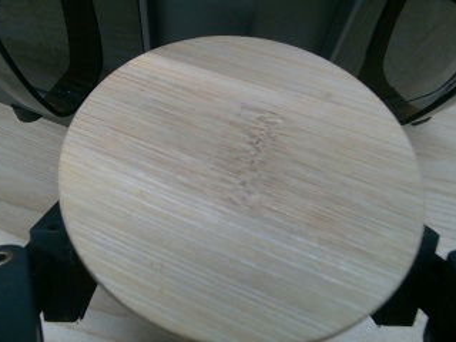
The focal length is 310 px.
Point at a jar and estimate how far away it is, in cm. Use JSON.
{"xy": [240, 187], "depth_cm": 6.5}
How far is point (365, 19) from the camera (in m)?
0.090
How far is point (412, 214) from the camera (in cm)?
6.2
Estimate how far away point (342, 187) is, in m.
0.065
